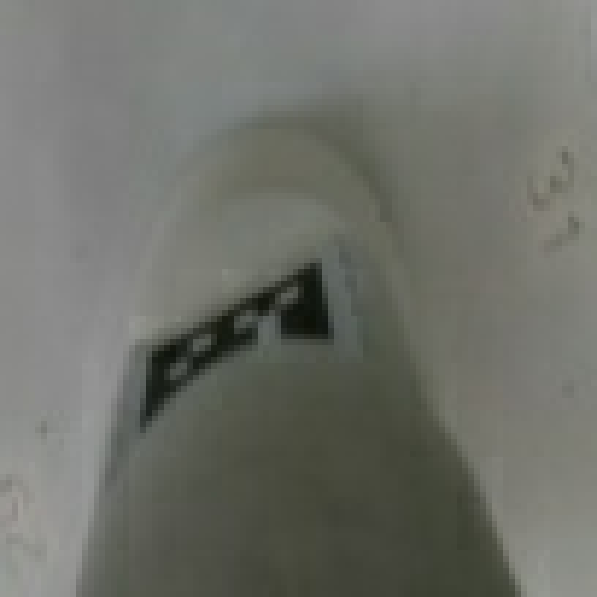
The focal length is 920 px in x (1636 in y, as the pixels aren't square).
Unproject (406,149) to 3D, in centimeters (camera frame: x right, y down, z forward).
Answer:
(1.6, -1.2, 13.6)

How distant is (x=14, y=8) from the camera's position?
131 millimetres

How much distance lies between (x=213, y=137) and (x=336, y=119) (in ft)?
0.059

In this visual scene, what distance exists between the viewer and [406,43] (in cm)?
13.4

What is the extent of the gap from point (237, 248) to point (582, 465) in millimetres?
63

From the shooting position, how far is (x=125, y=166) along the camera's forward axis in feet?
0.445

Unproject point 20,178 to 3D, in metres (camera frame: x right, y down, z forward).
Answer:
(-0.042, -0.010, 0.136)

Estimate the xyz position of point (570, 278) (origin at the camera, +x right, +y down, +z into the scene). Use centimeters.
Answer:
(4.0, -0.2, 14.0)

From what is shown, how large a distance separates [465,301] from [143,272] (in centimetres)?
4.8

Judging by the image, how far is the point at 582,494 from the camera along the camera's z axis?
0.479 ft

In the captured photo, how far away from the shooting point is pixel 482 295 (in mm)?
140

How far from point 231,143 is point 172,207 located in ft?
0.034

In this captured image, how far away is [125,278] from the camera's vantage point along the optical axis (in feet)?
0.455

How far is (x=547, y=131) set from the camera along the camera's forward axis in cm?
13.6

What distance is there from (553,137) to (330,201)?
3.3 centimetres

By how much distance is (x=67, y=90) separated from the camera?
13.4cm

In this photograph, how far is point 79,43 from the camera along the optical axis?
133 mm
